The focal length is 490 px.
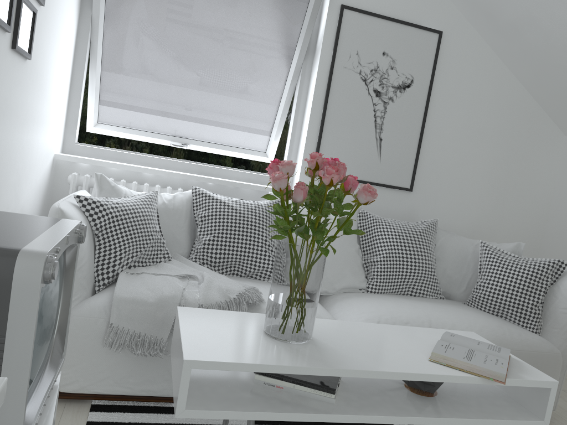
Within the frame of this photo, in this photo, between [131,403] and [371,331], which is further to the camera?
[131,403]

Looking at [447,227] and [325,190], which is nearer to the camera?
[325,190]

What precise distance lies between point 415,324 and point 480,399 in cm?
65

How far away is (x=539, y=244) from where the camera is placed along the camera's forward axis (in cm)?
365

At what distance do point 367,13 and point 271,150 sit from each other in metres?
1.12

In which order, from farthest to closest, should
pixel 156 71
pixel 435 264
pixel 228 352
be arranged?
pixel 156 71
pixel 435 264
pixel 228 352

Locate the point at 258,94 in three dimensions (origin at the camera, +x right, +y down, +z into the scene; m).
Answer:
(-0.17, -0.79, 3.31)

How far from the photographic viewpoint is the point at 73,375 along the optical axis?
189 cm

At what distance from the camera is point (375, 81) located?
317cm

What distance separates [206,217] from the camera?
257cm

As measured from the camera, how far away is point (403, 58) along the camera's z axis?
3195 mm

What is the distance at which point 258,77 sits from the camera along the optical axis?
127 inches

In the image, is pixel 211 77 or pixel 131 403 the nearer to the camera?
pixel 131 403

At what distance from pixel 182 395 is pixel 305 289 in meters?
0.47

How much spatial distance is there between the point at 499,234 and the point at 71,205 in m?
2.88

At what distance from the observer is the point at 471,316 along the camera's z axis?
99.6 inches

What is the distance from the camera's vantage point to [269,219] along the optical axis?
2.64m

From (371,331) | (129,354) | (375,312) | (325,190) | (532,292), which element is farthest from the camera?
(532,292)

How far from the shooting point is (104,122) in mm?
3283

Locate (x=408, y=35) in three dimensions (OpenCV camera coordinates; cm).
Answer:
(81, -115, 318)

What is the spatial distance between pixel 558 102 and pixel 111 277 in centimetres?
305

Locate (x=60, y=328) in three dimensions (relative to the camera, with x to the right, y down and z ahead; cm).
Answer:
(-52, 27, 115)

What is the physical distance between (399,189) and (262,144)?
1.02 meters
